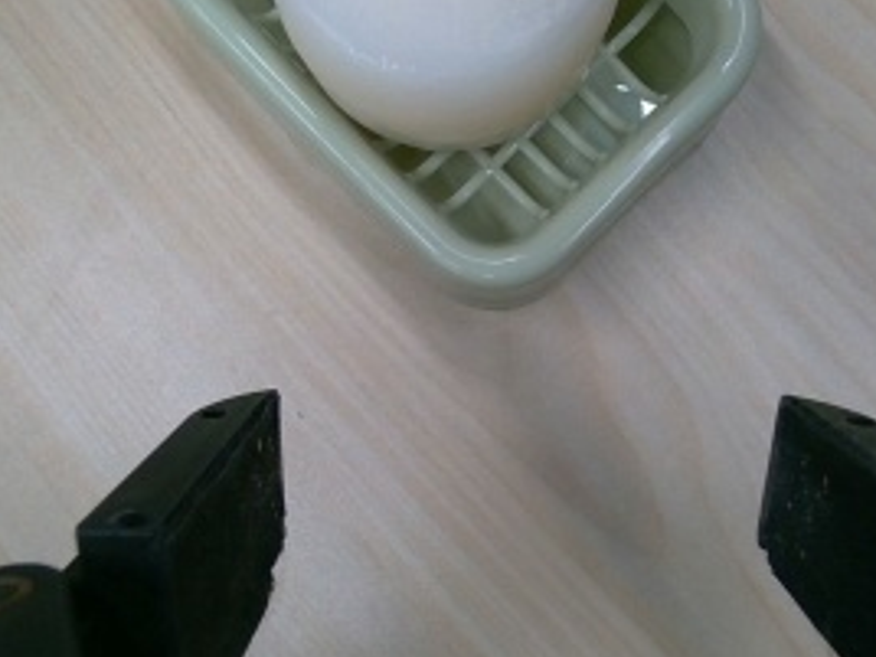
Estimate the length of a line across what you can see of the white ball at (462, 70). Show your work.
Real size ~ 4.9 cm
Opposite edges: (312, 70), (583, 70)
Size in pixels = 583 - 312 = 271 px
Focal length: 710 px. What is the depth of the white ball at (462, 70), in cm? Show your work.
Depth = focal length * real size / size in pixels = 710 * 4.9 / 271 = 12.8 cm
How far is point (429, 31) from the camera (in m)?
0.12
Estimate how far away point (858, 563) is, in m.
0.08
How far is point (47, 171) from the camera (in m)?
0.18
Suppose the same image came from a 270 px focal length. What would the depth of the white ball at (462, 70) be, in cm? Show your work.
Depth = focal length * real size / size in pixels = 270 * 4.9 / 271 = 4.9 cm
